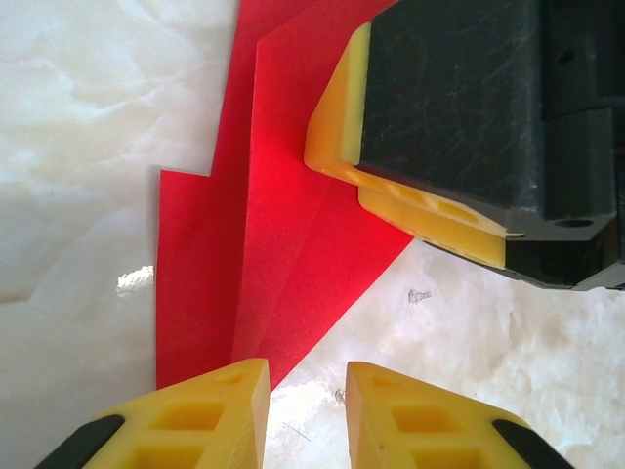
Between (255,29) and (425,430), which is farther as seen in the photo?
(255,29)

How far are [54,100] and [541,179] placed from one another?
0.116 meters

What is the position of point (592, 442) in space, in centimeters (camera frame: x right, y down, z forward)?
(17.8, 12.7, 23.6)

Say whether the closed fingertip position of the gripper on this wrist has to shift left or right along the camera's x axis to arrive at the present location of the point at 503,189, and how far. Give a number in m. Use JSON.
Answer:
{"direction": "right", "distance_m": 0.032}

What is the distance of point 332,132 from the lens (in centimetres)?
9.1

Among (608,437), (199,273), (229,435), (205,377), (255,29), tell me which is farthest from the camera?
(608,437)

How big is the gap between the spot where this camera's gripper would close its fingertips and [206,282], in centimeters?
4.3

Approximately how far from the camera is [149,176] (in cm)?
11.2

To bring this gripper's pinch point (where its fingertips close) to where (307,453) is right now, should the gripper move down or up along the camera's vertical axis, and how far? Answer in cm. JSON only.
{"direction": "down", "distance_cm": 3.9}

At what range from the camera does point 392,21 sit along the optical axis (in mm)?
74

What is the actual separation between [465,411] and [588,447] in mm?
242

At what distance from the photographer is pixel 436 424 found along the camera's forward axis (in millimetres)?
71

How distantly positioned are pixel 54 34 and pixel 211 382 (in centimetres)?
10.1

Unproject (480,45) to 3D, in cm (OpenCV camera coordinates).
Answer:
(3.0, -3.3, 6.6)

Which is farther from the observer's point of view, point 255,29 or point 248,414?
point 255,29

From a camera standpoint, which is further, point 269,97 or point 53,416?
point 269,97

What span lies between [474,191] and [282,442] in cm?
10.3

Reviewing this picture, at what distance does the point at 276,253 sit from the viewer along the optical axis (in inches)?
4.94

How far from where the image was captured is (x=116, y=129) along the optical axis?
0.109 m

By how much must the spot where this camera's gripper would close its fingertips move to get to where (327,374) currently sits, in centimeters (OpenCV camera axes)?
(0.7, 1.5, 4.4)

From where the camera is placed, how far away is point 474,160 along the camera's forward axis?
0.215 feet

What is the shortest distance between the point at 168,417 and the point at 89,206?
0.208 feet

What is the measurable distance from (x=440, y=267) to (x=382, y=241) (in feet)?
0.132

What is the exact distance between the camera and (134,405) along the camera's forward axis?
6.7 centimetres

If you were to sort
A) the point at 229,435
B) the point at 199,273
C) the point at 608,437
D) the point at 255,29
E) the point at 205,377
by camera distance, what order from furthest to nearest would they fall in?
the point at 608,437 → the point at 255,29 → the point at 199,273 → the point at 205,377 → the point at 229,435

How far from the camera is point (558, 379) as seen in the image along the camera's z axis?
22.2cm

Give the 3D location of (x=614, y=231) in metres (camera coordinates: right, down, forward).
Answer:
(0.058, -0.001, 0.072)
